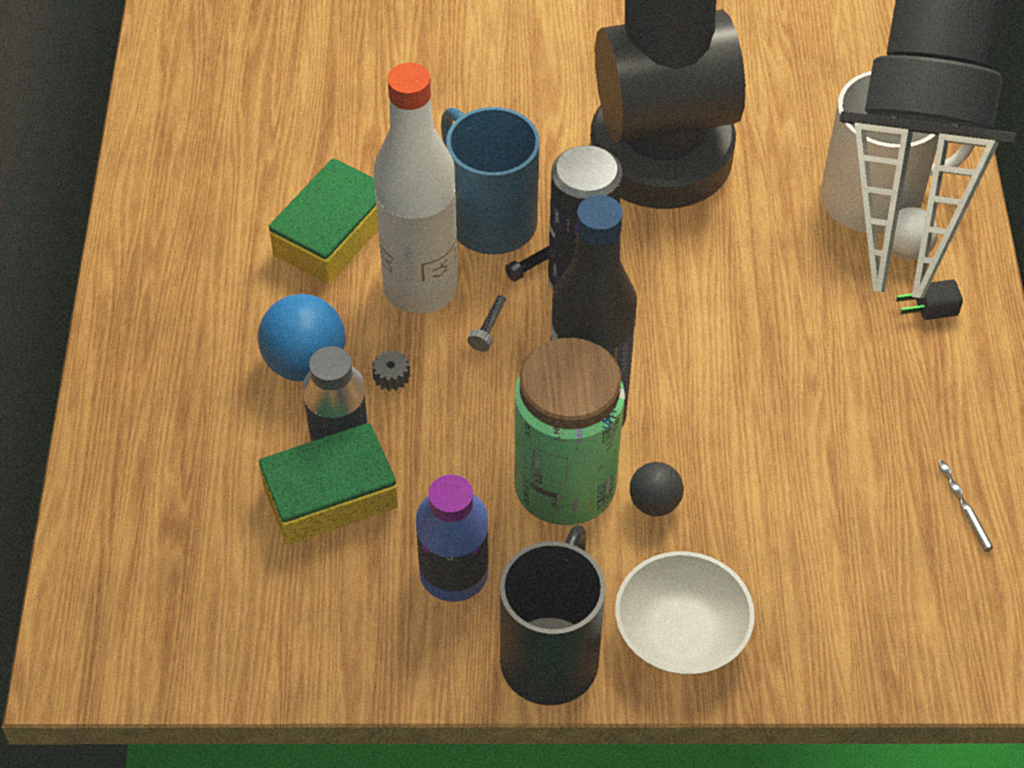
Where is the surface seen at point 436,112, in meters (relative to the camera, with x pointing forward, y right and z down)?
(1.627, -0.065, -0.234)

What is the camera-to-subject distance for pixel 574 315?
131.1 cm

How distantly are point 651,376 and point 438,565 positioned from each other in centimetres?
25.8

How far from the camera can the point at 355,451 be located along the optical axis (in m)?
1.376

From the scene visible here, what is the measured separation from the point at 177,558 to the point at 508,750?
765 mm

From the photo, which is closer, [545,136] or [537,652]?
[537,652]

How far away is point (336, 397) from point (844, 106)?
0.484 meters

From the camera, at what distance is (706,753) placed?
2.040 m

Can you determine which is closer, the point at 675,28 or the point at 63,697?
the point at 63,697

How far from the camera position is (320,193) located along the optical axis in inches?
59.91

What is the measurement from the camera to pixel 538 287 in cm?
151.4

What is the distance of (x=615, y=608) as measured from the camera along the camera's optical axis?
4.407ft

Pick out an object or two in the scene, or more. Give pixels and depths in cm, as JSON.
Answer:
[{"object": "sponge", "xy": [328, 483], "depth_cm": 136.0}, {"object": "bolt", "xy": [482, 334], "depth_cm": 146.3}]

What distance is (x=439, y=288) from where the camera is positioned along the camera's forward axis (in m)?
1.480

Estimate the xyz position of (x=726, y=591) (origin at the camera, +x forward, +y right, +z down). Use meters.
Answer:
(1.333, 0.151, 0.146)

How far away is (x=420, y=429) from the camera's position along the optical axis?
4.701 ft

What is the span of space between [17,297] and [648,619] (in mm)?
613

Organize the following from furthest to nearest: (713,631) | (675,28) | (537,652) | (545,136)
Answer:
(545,136) → (675,28) → (713,631) → (537,652)
